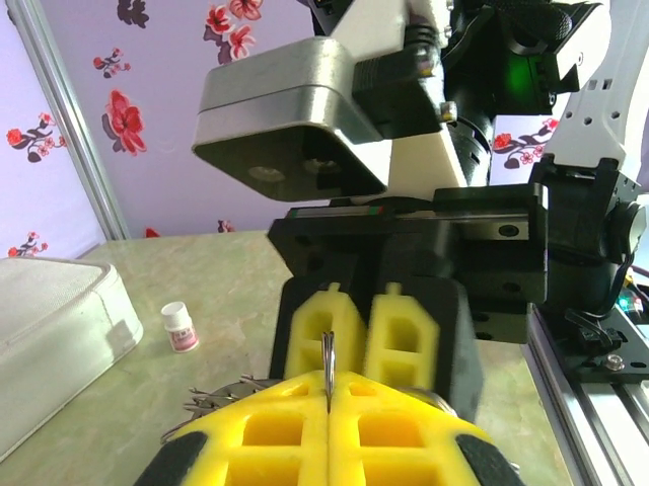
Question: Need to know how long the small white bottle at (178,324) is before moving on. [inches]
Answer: approximately 2.2 in

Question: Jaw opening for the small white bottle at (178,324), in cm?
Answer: approximately 2.7 cm

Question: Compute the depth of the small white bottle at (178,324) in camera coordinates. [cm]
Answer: approximately 42.3 cm

